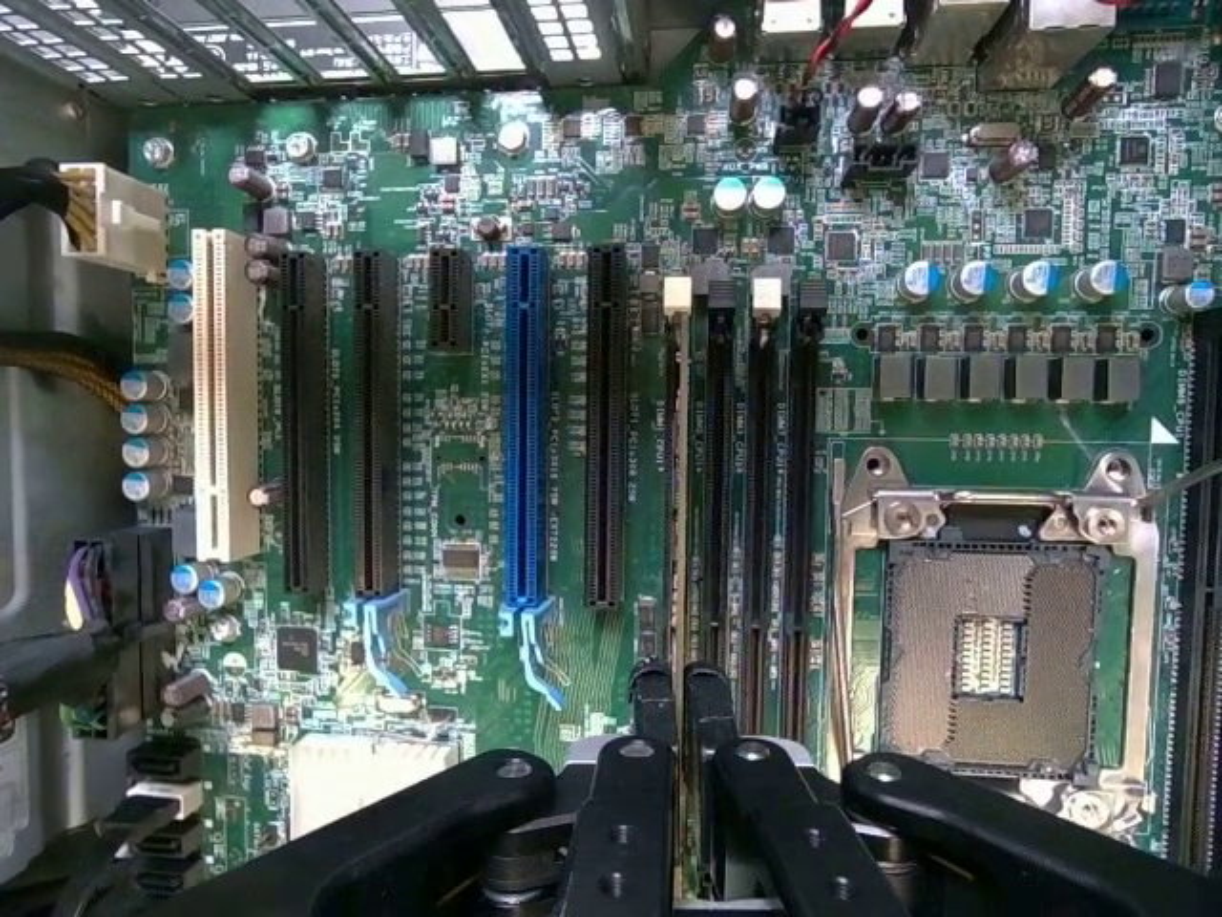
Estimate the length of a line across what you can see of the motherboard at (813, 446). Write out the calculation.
Real size ≈ 26.8 cm
Edges: (134, 459), (1187, 440)
Apparent size = sqrt((1187 - 134)^2 + (459 - 440)^2) = 1053 px
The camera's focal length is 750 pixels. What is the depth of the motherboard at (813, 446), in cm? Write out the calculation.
Depth = focal length * real size / apparent size = 750 * 26.8 / 1053 = 19.1 cm
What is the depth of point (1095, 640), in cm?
18.1
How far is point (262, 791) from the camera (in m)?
0.21
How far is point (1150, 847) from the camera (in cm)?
18.3
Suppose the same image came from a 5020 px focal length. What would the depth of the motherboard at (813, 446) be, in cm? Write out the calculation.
Depth = focal length * real size / apparent size = 5020 * 26.8 / 1053 = 127.8 cm
